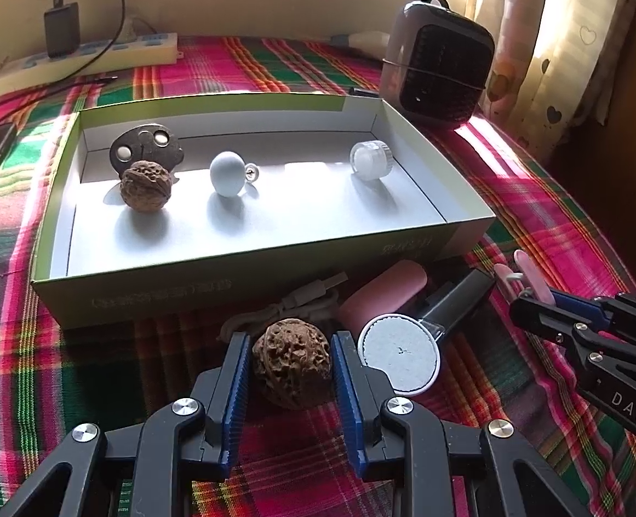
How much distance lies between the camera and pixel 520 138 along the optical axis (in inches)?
31.86

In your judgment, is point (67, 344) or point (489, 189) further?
point (489, 189)

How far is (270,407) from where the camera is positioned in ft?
0.409

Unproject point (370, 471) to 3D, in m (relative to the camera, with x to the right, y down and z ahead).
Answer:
(0.013, 0.048, 0.065)

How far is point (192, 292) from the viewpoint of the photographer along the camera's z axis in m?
0.130

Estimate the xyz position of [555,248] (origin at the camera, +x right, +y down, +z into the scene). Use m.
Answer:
(0.221, -0.009, 0.257)

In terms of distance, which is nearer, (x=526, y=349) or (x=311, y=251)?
(x=311, y=251)

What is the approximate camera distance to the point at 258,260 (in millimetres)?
130

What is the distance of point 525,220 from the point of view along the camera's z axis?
27.0 centimetres

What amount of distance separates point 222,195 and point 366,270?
0.092 meters

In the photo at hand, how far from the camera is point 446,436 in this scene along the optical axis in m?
0.070

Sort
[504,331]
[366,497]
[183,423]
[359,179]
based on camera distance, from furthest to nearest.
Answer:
1. [359,179]
2. [504,331]
3. [366,497]
4. [183,423]

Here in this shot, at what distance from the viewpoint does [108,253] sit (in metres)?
0.147

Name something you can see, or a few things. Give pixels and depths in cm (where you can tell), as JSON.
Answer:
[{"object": "small ring", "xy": [252, 173]}, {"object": "coiled grey cable", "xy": [291, 303]}, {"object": "white ribbed cap", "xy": [371, 160], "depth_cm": 21.9}, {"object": "wrinkled walnut", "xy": [290, 361], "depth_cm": 10.3}, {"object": "open green box", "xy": [236, 286], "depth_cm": 13.8}]

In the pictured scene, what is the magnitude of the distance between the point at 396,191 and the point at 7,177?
0.290m

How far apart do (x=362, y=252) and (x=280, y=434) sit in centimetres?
8.7

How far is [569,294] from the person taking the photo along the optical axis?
16.0 centimetres

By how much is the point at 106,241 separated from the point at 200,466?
0.442ft
